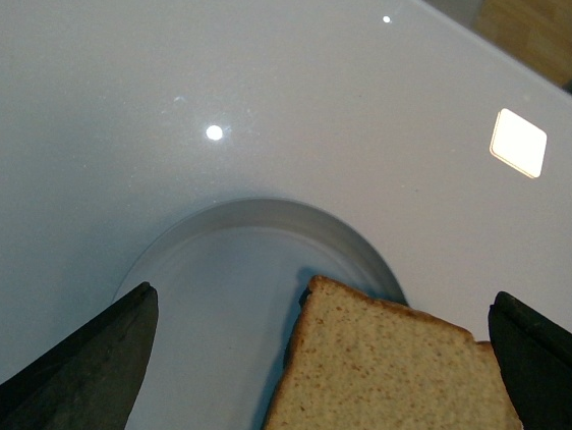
> Please identify which of the point at (x=131, y=247) and the point at (x=445, y=141) is nearest the camera.
The point at (x=131, y=247).
> In this picture, how far from the camera is the point at (x=453, y=174)?
368 millimetres.
> Where in the image can you see the bread?
(x=392, y=383)
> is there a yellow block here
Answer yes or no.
No.
> Where in the image can you see a plate?
(x=215, y=271)
